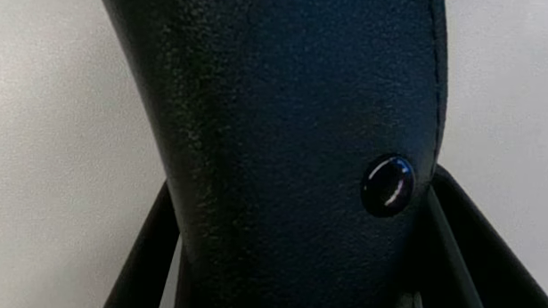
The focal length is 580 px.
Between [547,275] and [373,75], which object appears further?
[547,275]

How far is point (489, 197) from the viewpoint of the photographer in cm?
13.0

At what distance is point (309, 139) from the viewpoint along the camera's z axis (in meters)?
0.092

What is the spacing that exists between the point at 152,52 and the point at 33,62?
0.039 meters

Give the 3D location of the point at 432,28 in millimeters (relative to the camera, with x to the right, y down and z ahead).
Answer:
(26, -20, 95)

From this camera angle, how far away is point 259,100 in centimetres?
8.8

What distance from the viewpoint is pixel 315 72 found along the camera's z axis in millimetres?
89

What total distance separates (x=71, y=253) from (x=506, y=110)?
3.87 inches

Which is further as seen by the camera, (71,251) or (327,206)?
(71,251)

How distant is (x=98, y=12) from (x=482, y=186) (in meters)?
0.089

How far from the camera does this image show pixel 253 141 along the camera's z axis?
0.090 metres

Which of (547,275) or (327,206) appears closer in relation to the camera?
(327,206)

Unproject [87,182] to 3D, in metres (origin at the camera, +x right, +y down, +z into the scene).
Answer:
(-0.039, 0.006, 0.118)

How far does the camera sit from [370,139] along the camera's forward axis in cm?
9.6

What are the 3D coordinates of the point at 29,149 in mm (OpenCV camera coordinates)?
(-49, -1, 116)

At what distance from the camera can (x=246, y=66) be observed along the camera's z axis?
8.5cm

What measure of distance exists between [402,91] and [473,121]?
0.037 meters

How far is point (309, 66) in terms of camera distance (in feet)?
0.289

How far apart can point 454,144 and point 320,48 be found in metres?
0.052

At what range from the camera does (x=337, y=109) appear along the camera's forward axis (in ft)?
0.302
